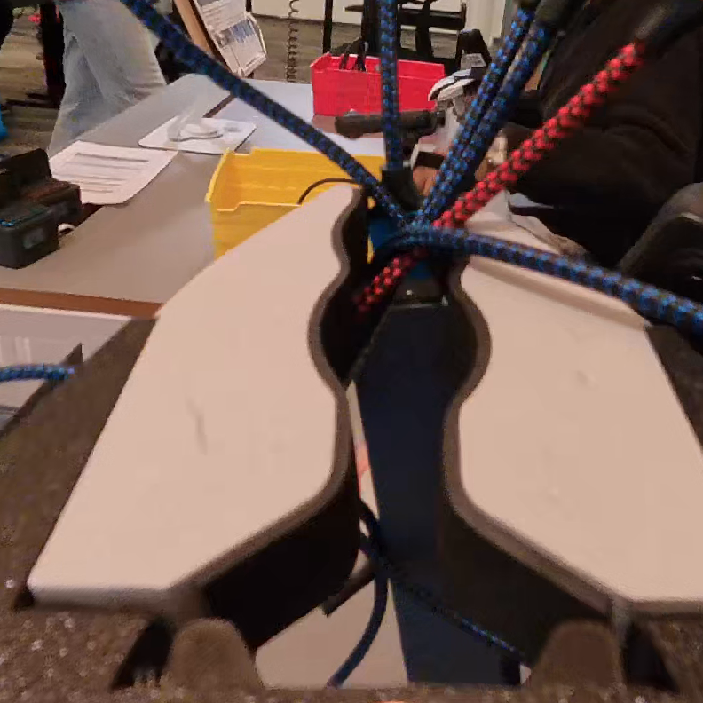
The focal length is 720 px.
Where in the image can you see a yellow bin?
(267,193)

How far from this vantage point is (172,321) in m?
0.096

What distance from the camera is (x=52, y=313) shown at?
58.0 cm

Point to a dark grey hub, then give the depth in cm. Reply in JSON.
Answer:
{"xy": [415, 442], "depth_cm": 15.2}

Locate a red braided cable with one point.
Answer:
(544, 138)

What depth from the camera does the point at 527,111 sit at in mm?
1049

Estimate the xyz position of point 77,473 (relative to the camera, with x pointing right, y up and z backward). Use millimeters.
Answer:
(-28, -11, -78)

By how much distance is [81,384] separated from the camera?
0.288 feet

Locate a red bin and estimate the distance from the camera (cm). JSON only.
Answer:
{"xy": [359, 82], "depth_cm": 147.7}

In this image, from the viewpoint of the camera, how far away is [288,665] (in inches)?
17.78

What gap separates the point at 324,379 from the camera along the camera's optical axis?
0.284ft

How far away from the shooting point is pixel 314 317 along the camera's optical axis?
0.312 feet

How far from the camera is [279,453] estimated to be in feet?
0.256
